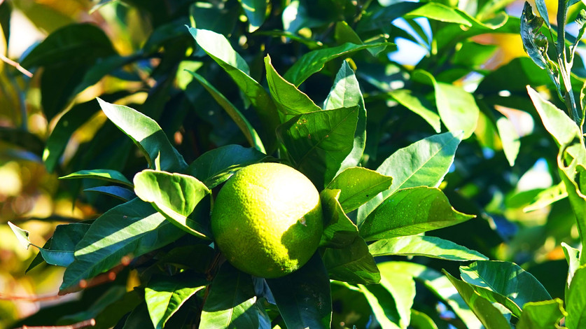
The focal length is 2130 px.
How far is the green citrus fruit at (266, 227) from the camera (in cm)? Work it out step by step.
Opposite edges: (266, 162), (266, 279)
True size ≈ 6.8 cm
Apparent size = 279 − 162 = 117 px
Distance = focal length × true size ÷ apparent size = 2130 × 6.8 ÷ 117 = 123.8 cm
